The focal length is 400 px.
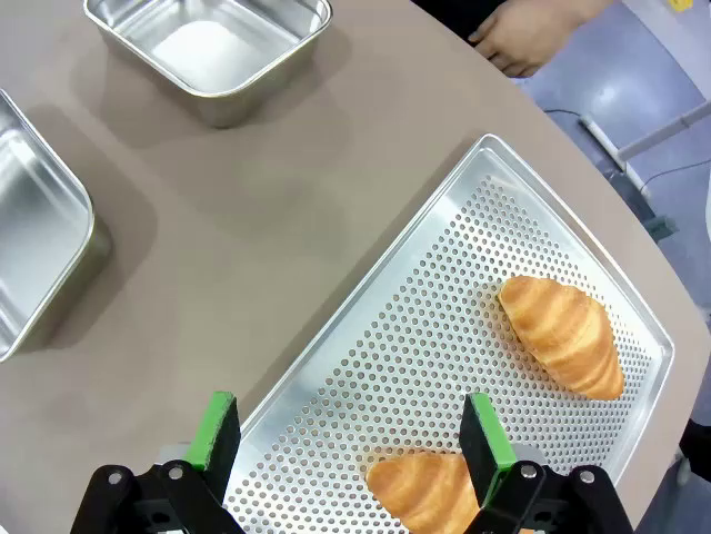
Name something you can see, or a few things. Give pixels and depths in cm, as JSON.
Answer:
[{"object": "perforated metal tray", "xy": [413, 335], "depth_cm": 27.5}]

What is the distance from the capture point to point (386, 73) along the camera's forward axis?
305 mm

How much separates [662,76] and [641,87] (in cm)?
41.8

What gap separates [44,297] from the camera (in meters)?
0.173

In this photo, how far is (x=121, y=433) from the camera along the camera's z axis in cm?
22.5

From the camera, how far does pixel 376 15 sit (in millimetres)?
314

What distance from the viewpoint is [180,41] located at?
10.76 inches

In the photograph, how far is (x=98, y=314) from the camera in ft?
0.766

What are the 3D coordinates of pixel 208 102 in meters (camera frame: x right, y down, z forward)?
(-0.092, -0.108, 0.223)

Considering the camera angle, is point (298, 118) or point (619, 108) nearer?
point (298, 118)

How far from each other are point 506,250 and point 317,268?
14.8 centimetres

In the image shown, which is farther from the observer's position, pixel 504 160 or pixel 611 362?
pixel 504 160

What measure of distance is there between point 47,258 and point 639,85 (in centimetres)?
257.0

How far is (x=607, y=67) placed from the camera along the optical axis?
1.631 meters

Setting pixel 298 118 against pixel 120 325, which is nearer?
pixel 120 325

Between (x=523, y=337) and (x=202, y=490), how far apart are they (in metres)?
0.248

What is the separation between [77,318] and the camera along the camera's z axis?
0.752ft

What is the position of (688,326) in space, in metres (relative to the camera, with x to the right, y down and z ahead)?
(0.381, 0.058, 0.345)
